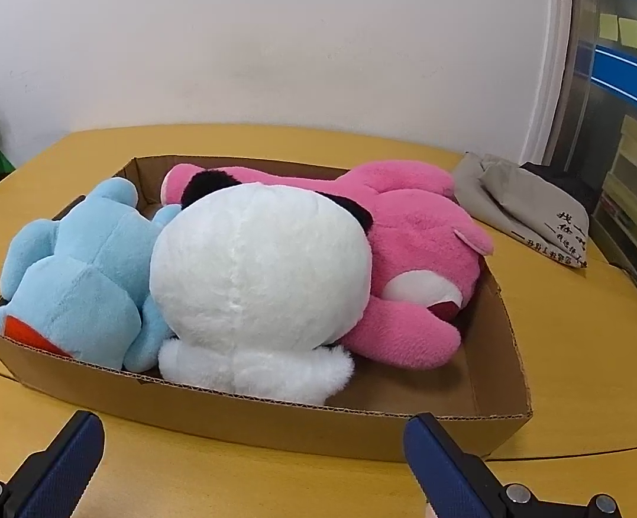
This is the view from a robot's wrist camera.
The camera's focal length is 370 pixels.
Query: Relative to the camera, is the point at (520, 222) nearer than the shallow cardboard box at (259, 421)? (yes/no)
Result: No.
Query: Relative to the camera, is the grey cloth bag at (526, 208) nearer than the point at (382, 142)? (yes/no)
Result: Yes.
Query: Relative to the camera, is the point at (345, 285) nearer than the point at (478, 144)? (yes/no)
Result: Yes.
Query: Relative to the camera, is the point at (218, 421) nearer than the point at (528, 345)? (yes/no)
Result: Yes.
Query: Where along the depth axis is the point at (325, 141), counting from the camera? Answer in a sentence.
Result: Seen from the camera, the point at (325, 141) lies at a depth of 0.819 m.
